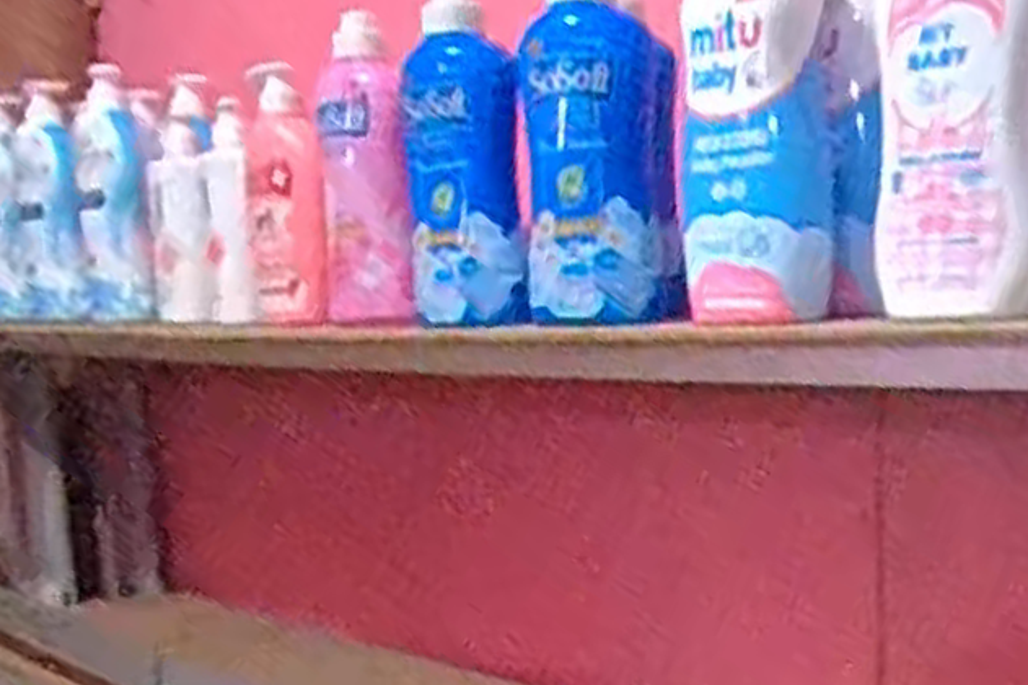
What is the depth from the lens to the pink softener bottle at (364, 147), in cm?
95.6
